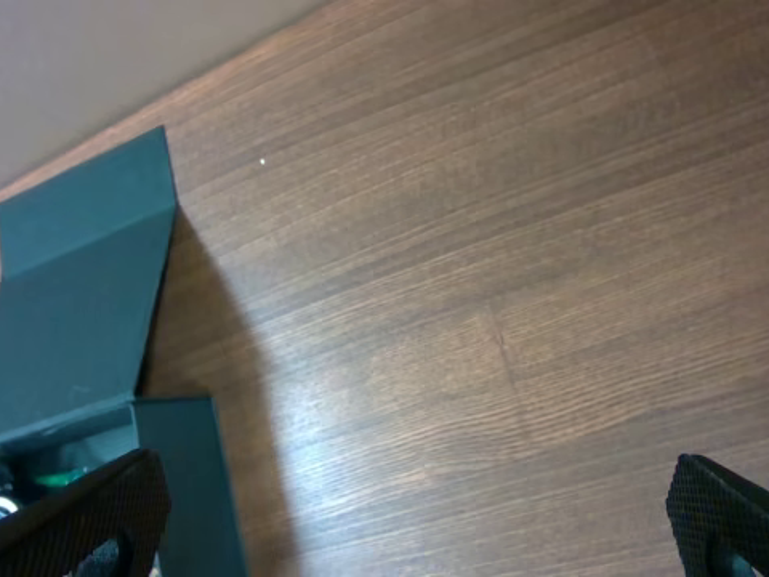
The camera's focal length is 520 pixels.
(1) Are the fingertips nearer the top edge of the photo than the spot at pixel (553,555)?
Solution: Yes.
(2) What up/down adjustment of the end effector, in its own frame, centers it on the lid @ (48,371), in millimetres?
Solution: Shift 142 millimetres down.
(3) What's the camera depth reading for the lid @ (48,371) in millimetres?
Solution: 378 millimetres from the camera.
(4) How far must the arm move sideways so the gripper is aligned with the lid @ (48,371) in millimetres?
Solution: It's 274 millimetres left.
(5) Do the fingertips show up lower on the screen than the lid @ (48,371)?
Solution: Yes.
